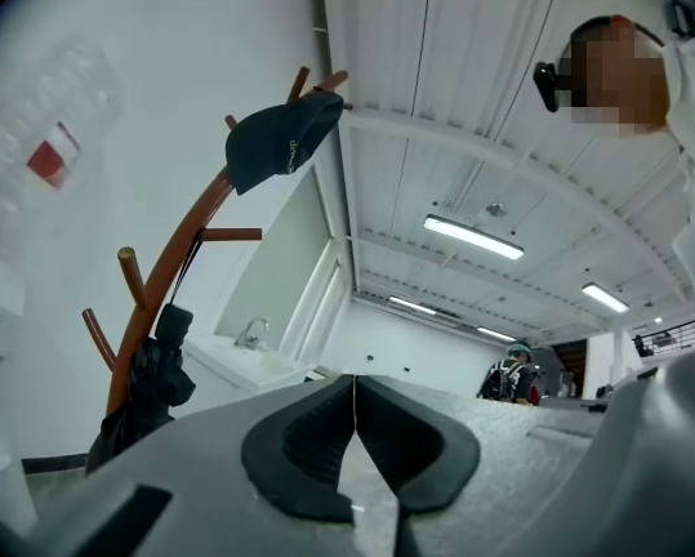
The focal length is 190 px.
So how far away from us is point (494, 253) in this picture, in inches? Measured from the camera, point (494, 253) is 92.1 inches away.
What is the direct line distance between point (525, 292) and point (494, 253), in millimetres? A string stretched from point (525, 292) to point (494, 253) would measure 1080 millimetres.
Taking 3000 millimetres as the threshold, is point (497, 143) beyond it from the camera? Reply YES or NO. NO
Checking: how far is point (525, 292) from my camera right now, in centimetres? The range from the camera to point (525, 292) is 254.6 centimetres.
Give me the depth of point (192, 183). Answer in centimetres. The distance from the camera to point (192, 183) is 66.7 centimetres.
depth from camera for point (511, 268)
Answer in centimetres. Point (511, 268) appears at a camera distance of 243.3 centimetres.
